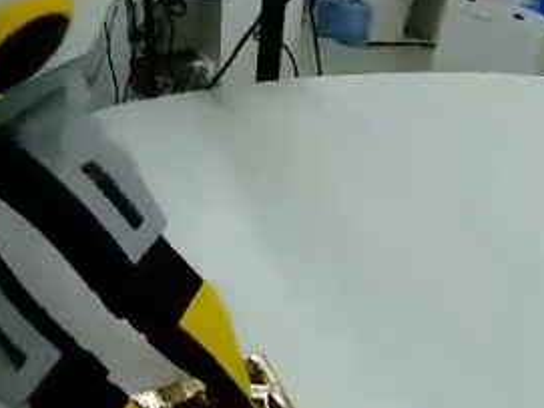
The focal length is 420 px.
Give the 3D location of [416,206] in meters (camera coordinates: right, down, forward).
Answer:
(0.093, 0.000, 0.262)

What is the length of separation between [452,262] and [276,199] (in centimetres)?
11.1

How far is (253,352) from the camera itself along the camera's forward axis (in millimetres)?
171

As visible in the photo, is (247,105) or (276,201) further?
(247,105)

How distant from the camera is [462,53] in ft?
7.707

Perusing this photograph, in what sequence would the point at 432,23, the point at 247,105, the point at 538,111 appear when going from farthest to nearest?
the point at 432,23 > the point at 538,111 > the point at 247,105

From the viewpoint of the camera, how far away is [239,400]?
14.1cm

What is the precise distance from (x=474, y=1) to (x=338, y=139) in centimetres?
250.8

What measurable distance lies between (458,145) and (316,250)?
196 millimetres

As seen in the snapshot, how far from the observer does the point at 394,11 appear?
3.032 m

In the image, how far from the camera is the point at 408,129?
1.173ft

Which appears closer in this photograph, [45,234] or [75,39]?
[75,39]

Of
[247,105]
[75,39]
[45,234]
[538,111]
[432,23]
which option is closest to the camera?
[75,39]

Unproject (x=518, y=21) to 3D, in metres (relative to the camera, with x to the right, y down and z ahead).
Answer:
(1.343, -1.082, 1.937)

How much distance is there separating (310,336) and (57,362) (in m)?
0.113

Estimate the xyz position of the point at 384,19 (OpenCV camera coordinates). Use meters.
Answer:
(0.844, -1.489, 3.054)

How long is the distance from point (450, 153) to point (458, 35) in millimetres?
2490

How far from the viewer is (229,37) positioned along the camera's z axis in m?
1.810

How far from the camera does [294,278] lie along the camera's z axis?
207mm

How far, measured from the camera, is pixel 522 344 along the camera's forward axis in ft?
0.566

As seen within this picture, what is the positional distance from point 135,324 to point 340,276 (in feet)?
0.363

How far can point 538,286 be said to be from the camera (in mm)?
206

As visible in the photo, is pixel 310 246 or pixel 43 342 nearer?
pixel 43 342
